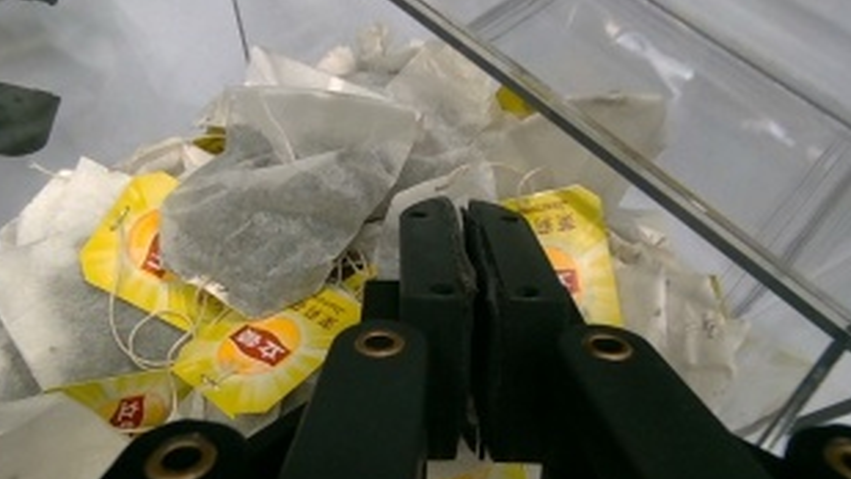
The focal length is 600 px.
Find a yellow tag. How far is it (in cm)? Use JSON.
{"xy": [249, 359], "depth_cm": 11.5}
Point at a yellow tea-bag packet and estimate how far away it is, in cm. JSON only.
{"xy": [119, 257], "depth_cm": 12.0}
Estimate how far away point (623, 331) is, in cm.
7.3
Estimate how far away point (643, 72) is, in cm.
25.0
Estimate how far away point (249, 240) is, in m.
0.12
